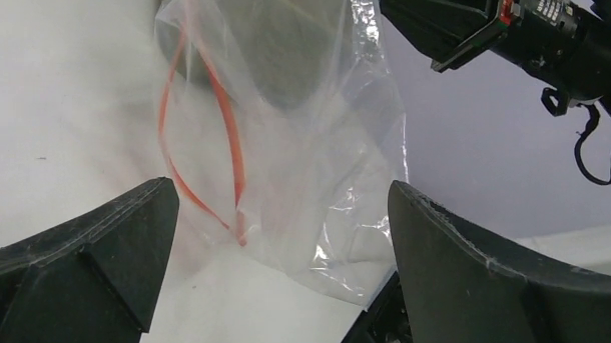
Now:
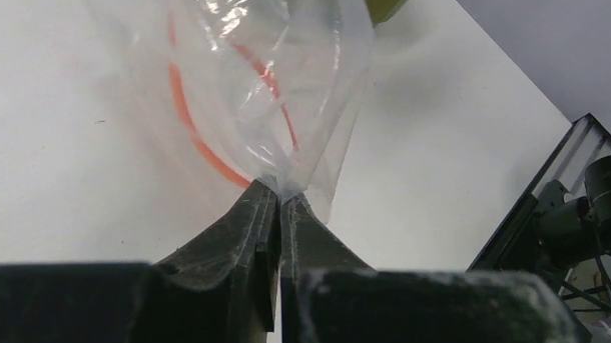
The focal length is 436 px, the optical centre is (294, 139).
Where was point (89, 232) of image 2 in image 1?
hidden
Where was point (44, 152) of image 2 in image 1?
out of view
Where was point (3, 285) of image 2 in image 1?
on the gripper
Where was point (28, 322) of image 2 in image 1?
on the gripper
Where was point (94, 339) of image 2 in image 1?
on the gripper
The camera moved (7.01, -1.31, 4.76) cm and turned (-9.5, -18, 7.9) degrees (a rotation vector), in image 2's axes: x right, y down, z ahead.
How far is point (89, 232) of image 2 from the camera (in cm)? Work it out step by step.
In image 1: hidden, so can't triangulate
Depth by eye ≈ 30.7 cm
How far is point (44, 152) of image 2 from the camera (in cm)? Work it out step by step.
In image 1: out of view, so can't triangulate
Depth by eye ≈ 32.2 cm
